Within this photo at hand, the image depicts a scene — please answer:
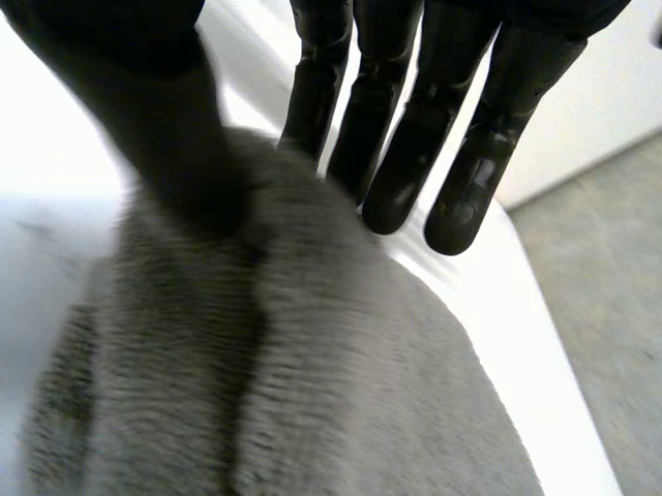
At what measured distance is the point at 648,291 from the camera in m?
0.596

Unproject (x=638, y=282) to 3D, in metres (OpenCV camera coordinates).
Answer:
(0.472, 0.058, 0.611)

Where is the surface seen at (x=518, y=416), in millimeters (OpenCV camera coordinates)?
(184, 166, 389)

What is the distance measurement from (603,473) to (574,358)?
17.2cm

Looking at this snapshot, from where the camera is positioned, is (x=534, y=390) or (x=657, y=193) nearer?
(x=534, y=390)

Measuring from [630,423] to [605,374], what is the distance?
0.067m

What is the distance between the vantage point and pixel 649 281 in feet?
1.971

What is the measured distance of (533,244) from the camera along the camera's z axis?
77.0cm

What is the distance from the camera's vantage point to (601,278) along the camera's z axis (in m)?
0.651

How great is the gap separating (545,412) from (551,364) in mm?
123

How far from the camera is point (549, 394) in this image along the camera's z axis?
48.8cm

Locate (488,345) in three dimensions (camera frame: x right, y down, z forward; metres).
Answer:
(0.166, 0.104, 0.419)

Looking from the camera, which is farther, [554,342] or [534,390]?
[554,342]

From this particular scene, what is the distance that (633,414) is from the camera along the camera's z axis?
53.8 cm

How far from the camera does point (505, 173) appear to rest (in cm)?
76.9

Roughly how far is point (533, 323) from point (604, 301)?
0.496 feet

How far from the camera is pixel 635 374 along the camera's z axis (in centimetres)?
55.7

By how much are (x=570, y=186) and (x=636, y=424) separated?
1.403ft

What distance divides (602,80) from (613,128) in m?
0.110

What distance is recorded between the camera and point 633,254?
634 millimetres
